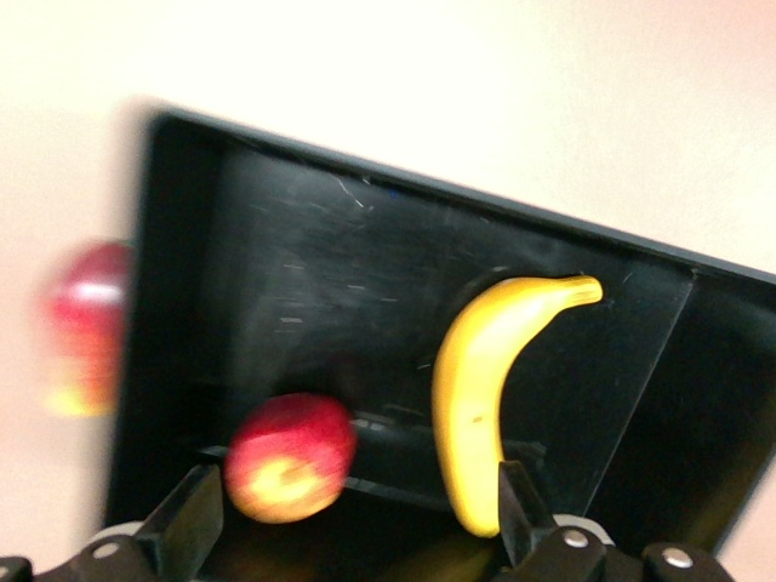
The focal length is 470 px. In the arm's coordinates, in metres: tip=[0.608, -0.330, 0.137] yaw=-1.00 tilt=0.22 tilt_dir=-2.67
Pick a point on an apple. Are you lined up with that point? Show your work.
Apple: pixel (292, 458)
Spot straight below the gripper: (380, 324)
Offset right in the image: about -0.048 m
Offset up in the image: about -0.057 m
Image right, in the arm's axes = (cos(yaw), sin(yaw)) = (cos(-1.00), sin(-1.00)) = (0.540, -0.841)
Image up, in the arm's axes = (-sin(yaw), cos(yaw)) = (0.841, 0.540)
Move = offset right * image right + offset up * image up = -0.048 * (0.540, -0.841) + (-0.057) * (0.841, 0.540) = (-0.074, 0.010) m
Target = tip + move = (0.608, -0.330) + (-0.074, 0.010) = (0.534, -0.320) m
Distance to move = sqrt((-0.074)^2 + 0.010^2) = 0.075 m
Lined up (within 0.02 m)? 0.075 >= 0.02, so no
